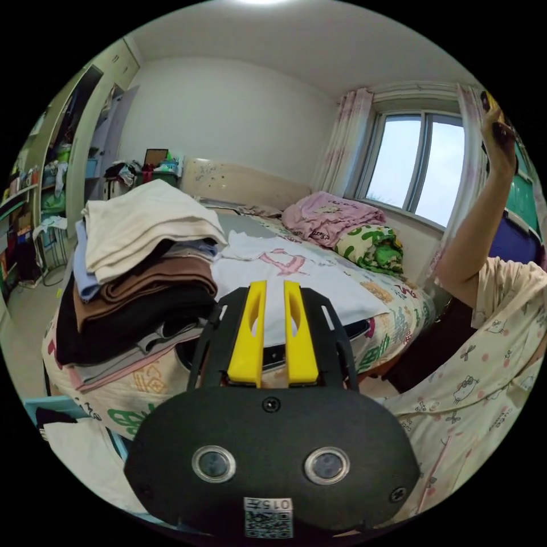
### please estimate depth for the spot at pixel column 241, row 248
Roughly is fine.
Around 32in.

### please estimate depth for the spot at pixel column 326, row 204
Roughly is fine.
Around 69in.

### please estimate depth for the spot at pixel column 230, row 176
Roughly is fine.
Around 92in.

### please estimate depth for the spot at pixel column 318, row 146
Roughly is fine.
Around 97in.

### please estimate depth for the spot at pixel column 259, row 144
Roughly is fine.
Around 86in.

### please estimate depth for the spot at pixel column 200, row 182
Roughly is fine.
Around 87in.

